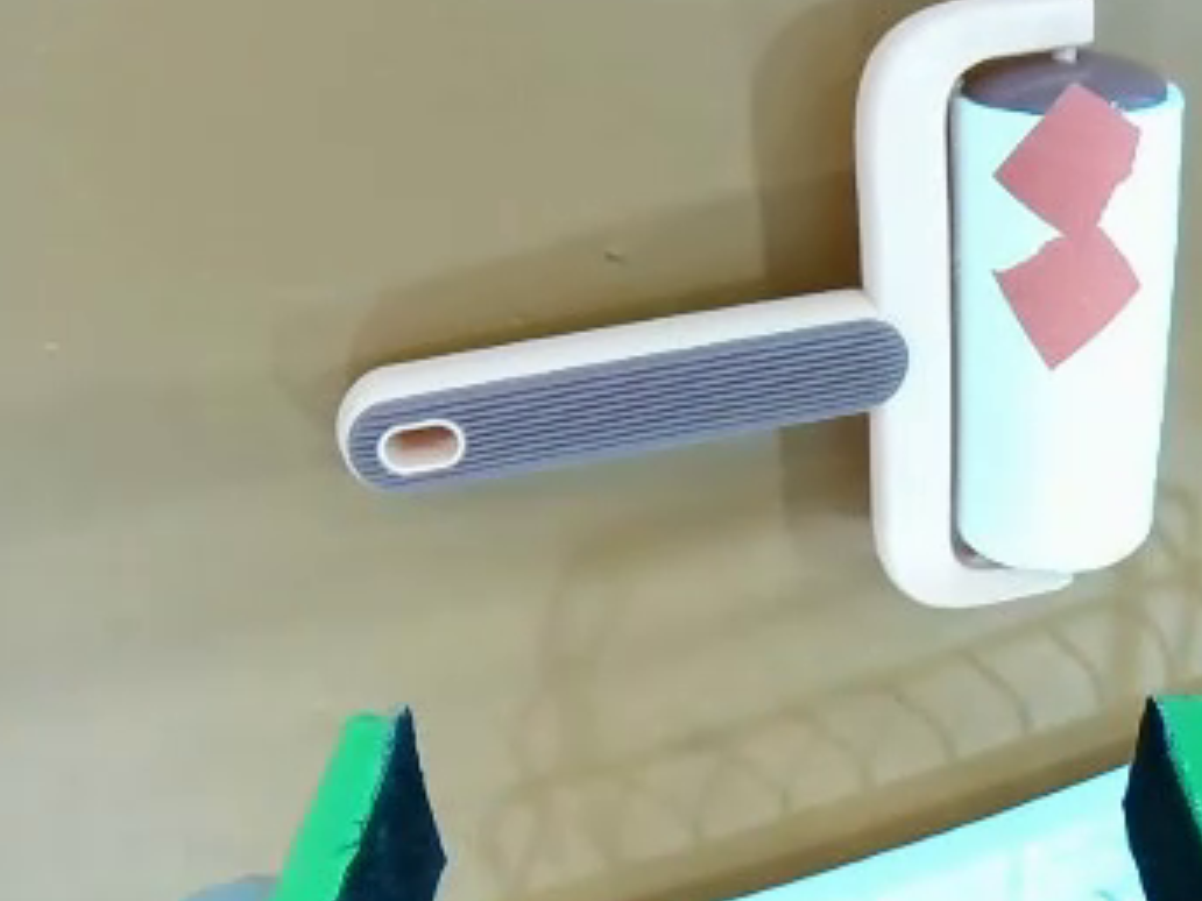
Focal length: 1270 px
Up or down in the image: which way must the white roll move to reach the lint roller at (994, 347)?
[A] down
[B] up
[A]
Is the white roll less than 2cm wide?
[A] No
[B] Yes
[A]
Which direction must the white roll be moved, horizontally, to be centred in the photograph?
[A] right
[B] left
[B]
